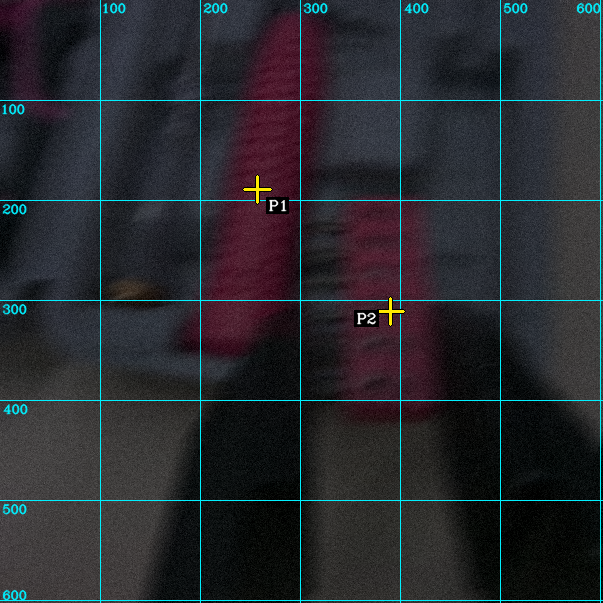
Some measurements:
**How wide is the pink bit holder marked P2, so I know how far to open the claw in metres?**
0.016 metres.

